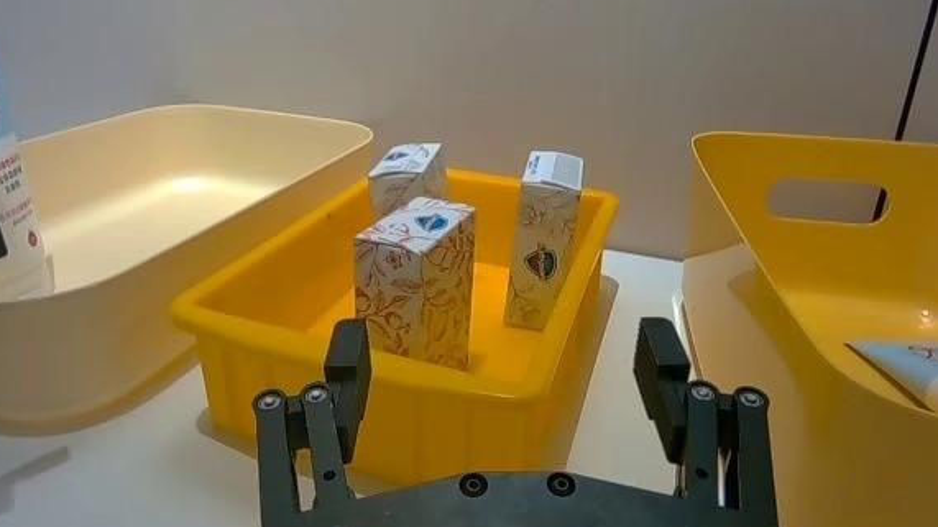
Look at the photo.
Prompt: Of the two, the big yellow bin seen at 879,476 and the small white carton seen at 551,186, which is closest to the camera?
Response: The big yellow bin

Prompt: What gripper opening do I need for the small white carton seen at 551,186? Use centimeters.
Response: About 3.4 cm

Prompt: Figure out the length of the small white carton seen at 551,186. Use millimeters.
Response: About 110 mm

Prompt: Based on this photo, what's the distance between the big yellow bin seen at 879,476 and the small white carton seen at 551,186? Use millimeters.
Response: About 220 mm

